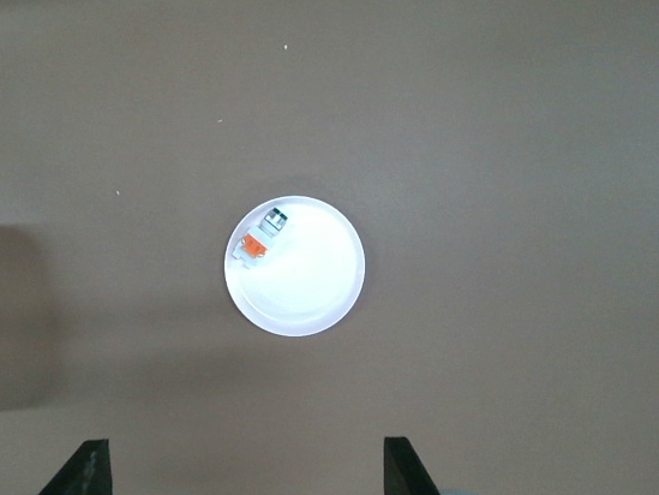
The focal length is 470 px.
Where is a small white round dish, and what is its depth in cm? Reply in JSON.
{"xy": [311, 288], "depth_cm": 62.6}
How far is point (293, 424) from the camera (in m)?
0.645
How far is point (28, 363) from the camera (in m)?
0.647
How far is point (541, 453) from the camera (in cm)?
64.0
